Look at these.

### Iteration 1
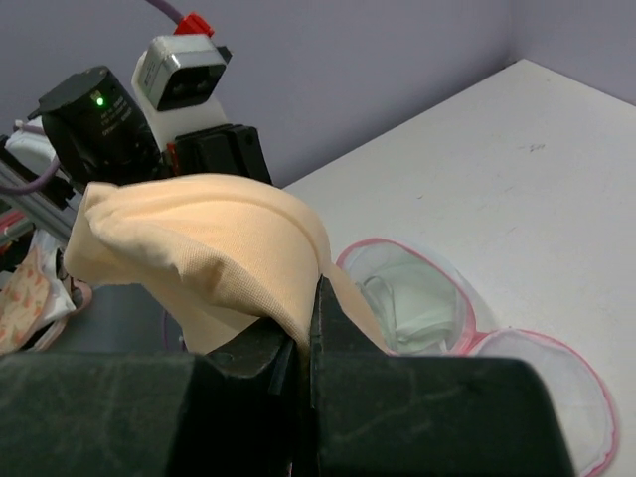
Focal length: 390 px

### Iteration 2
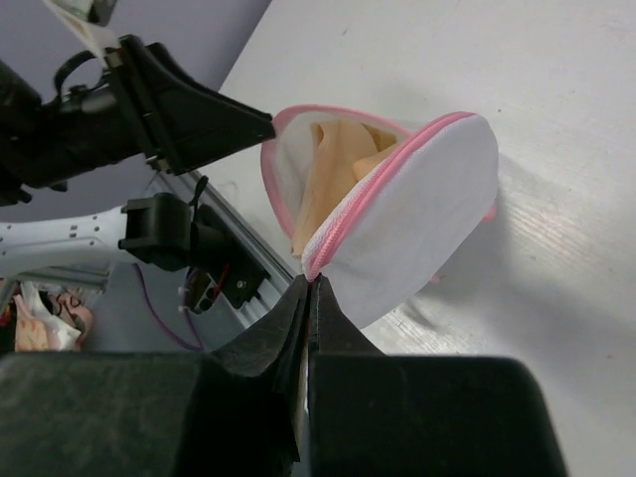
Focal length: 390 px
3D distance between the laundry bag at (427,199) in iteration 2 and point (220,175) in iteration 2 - 53.3 cm
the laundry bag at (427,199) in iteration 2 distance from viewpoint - 18.7 cm
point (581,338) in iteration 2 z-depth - 30.9 cm
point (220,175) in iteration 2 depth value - 66.1 cm
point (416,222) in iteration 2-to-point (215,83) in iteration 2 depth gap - 56.5 cm
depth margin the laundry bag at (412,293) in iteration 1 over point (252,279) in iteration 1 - 40.1 cm
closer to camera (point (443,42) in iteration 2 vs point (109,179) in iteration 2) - point (443,42) in iteration 2
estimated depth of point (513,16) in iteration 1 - 83.0 cm
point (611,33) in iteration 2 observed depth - 35.3 cm
